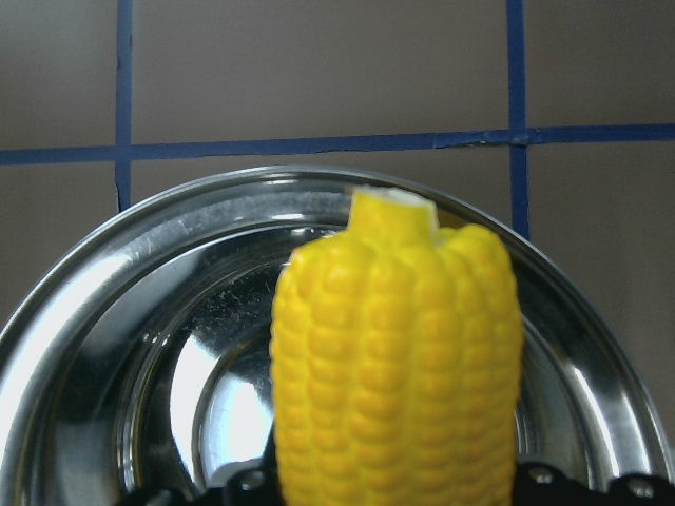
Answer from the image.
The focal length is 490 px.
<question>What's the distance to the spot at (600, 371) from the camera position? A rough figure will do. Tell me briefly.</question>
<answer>Close to 168 millimeters.</answer>
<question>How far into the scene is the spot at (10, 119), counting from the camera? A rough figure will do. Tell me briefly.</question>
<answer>Its depth is about 310 millimeters.</answer>
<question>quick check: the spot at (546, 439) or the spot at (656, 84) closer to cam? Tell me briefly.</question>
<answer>It's the spot at (546, 439).</answer>
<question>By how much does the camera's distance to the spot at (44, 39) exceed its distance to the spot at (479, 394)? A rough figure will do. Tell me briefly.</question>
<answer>Close to 203 millimeters.</answer>
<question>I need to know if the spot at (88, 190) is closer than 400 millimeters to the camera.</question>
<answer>Yes.</answer>
